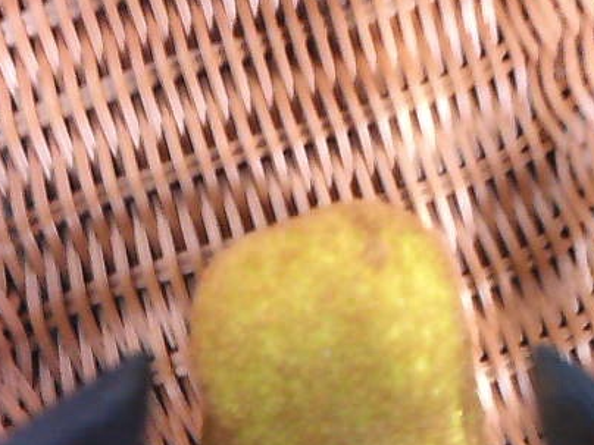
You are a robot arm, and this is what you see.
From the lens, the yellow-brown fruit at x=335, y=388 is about 10.7 centimetres away.
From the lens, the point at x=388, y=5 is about 16.0 centimetres away.
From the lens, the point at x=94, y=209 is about 15.9 centimetres away.
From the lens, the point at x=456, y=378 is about 11.1 centimetres away.
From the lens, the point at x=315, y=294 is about 10.9 centimetres away.
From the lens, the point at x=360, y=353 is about 10.8 centimetres away.
